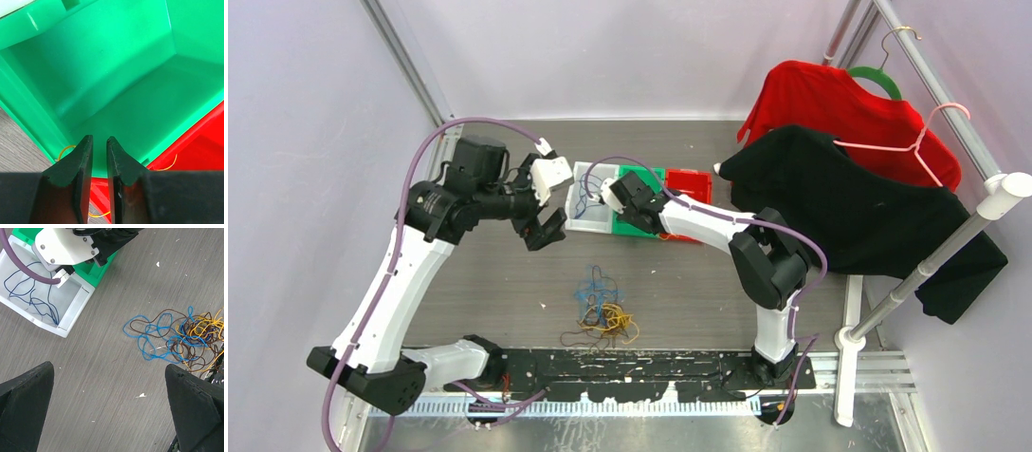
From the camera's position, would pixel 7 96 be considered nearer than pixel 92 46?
Yes

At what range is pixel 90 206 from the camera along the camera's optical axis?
0.255 m

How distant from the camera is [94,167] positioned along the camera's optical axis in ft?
0.505

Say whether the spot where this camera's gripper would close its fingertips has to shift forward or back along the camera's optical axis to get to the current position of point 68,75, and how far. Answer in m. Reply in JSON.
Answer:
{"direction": "forward", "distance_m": 0.022}

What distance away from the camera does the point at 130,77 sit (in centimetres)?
20.6

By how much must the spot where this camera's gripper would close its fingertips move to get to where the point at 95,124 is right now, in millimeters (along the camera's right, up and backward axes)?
(-6, 9, -40)

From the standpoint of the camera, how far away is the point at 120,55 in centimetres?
19.0

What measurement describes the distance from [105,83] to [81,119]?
0.041 m

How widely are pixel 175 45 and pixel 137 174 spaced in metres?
0.178

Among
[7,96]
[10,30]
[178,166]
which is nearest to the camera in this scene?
[10,30]

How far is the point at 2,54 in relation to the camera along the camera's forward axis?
104 mm

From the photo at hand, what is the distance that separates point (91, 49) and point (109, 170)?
0.107 metres

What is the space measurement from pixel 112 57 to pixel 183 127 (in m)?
0.088

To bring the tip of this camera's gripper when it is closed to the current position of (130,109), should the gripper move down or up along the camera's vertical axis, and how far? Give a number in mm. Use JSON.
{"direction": "up", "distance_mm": 22}

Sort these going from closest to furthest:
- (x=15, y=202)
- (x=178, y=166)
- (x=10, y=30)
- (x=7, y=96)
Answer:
(x=15, y=202) < (x=10, y=30) < (x=7, y=96) < (x=178, y=166)

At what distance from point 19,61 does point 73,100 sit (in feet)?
0.183

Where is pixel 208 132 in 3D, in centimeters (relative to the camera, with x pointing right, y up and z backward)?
(12.6, -2.7, -27.0)

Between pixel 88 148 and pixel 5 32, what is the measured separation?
0.224 feet

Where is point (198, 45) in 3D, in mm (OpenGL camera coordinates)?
(80, 62, -193)

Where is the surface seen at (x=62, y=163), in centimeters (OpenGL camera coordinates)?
(-2.2, -2.3, -8.8)

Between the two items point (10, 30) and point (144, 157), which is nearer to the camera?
point (10, 30)

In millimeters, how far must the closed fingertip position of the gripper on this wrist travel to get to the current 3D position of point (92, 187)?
57

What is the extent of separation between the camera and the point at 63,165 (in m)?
0.086

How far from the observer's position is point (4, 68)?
0.344 feet

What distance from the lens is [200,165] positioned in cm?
25.1

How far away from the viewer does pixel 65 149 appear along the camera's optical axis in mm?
147
